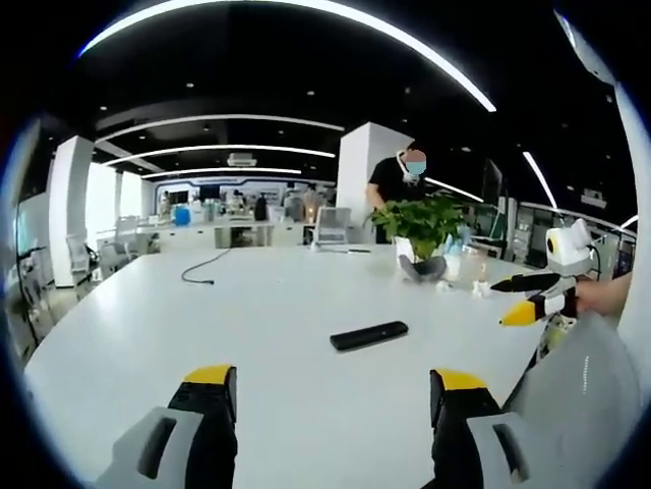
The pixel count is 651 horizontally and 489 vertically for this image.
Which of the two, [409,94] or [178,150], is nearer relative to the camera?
[409,94]

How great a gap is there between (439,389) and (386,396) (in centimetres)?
18.4

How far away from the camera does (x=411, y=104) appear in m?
2.249

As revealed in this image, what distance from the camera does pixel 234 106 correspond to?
230.6cm

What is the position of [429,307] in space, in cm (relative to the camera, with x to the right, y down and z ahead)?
(23.6, 10.9, 50.3)

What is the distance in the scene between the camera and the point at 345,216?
263.9cm

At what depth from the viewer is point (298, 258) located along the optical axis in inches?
36.15

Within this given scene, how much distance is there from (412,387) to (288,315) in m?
0.283

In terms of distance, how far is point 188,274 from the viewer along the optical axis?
1.988 feet

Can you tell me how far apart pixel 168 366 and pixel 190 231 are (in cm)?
243.1

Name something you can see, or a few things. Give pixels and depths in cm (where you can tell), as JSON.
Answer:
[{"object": "white table", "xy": [254, 315], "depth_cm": 41.3}, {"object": "person", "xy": [395, 194]}, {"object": "dark cable", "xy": [211, 282]}, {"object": "black remote control", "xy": [368, 335], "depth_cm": 35.4}, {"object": "potted plant", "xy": [423, 236], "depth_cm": 72.9}, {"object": "grey sleeve", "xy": [583, 398]}]

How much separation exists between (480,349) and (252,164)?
5.548 meters

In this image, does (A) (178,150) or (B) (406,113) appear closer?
(B) (406,113)

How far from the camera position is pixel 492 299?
55.2 centimetres

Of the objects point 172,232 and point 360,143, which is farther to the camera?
point 360,143

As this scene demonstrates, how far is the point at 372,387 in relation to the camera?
248mm

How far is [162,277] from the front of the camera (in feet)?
1.793

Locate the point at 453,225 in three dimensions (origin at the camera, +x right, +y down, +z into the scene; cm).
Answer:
(41.1, -13.6, 67.3)
